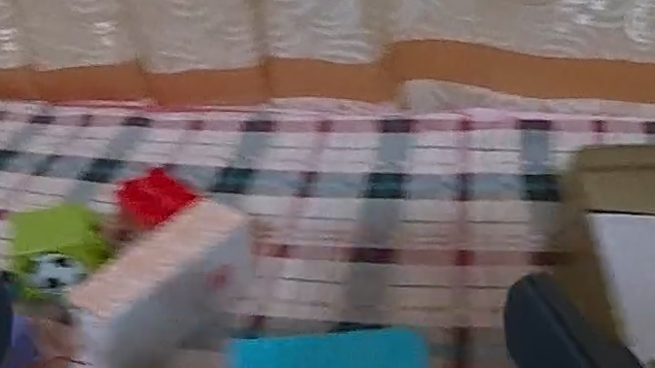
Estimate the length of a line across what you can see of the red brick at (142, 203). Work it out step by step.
Real size ~ 3.4 cm
Edges: (122, 217), (177, 180)
Size in pixels = sqrt((177 - 122)**2 + (217 - 180)**2) = 66 px
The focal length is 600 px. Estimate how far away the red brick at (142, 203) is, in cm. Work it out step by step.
Distance = focal length * real size / size in pixels = 600 * 3.4 / 66 = 30.9 cm
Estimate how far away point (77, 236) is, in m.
0.253
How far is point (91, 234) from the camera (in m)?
0.257
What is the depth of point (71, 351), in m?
0.231
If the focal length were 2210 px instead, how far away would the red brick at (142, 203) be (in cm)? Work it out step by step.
Distance = focal length * real size / size in pixels = 2210 * 3.4 / 66 = 113.8 cm
